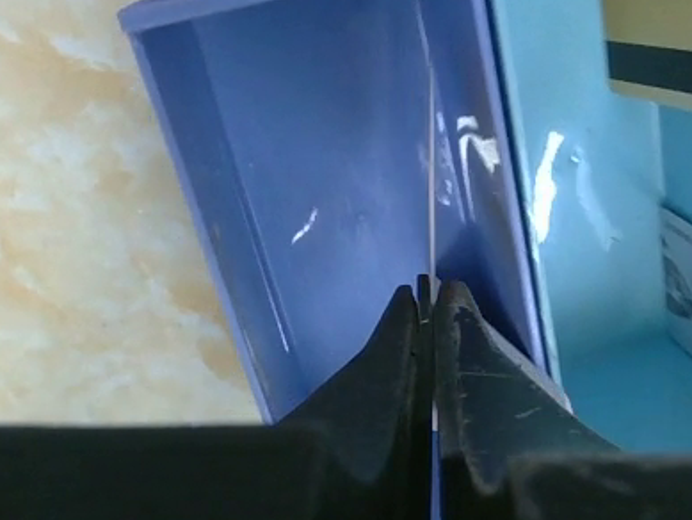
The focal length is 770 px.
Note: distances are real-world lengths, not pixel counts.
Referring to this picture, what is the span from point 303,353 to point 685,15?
6.38 inches

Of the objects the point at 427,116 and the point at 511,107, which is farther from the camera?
the point at 427,116

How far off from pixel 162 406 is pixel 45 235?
2.83 inches

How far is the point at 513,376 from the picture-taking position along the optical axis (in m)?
0.10

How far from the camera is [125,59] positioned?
0.752 feet

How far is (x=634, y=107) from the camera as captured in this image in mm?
246

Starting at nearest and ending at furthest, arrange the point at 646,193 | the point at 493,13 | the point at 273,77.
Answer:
the point at 493,13, the point at 273,77, the point at 646,193

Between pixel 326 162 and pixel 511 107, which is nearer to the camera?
pixel 511 107

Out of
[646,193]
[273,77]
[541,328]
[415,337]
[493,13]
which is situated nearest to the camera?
[415,337]

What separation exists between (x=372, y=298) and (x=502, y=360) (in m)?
0.16

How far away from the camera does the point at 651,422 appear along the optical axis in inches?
9.82

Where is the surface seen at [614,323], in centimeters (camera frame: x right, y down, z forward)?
(10.1, 2.4, 28.1)

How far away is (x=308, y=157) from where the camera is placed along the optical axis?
0.791 feet

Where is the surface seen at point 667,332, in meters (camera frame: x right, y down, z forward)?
(0.123, 0.028, 0.284)

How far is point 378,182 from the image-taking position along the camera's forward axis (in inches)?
9.73

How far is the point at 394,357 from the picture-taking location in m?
0.10

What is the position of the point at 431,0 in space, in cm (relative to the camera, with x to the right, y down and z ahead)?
(2.4, -7.3, 21.0)

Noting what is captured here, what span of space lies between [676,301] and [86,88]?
21.0 cm

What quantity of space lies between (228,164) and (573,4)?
4.63 inches

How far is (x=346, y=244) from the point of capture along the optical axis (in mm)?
255

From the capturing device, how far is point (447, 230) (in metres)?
0.25

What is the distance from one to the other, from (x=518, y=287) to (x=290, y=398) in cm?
8.2

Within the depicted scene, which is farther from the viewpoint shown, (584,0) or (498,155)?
(584,0)
